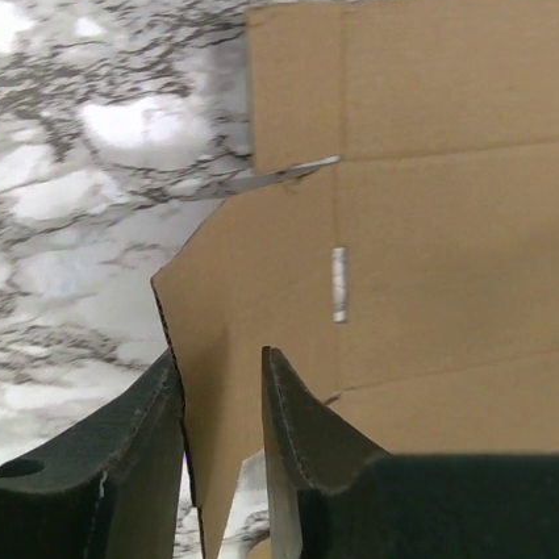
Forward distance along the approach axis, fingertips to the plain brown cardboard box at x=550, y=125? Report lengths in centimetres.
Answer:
9.1 cm in the pointing direction.
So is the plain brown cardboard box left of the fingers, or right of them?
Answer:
Going by the photo, right.
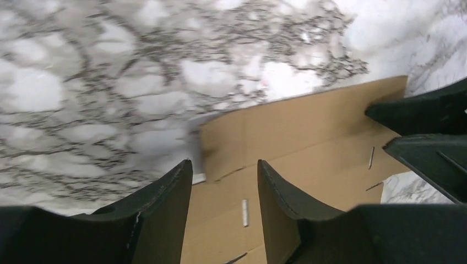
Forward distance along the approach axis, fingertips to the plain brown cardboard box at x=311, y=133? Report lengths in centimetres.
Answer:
5.8 cm in the pointing direction.
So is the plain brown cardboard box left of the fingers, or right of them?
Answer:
Going by the photo, right.
